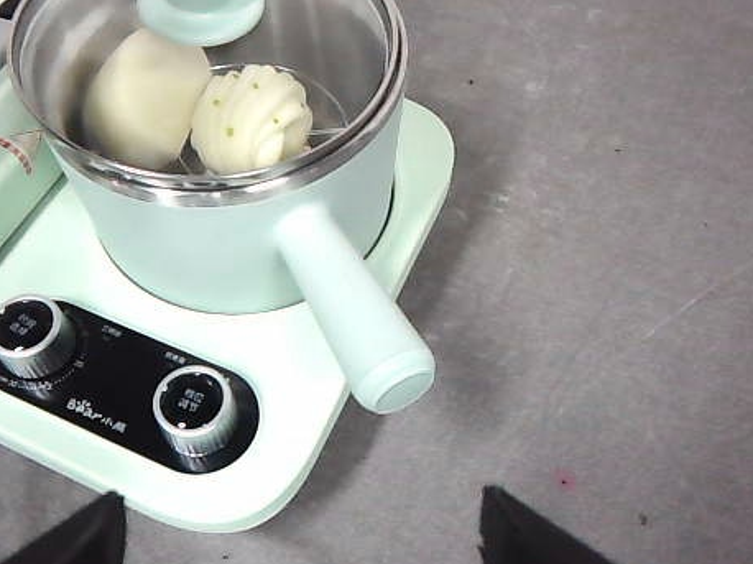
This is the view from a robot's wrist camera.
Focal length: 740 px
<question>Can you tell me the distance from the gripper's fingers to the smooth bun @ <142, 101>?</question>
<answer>roughly 0.252 meters</answer>
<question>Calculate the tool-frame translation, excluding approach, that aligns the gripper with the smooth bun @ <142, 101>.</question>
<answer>left 0.069 meters, up 0.050 meters</answer>
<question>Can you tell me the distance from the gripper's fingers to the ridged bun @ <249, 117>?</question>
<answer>roughly 0.236 meters</answer>
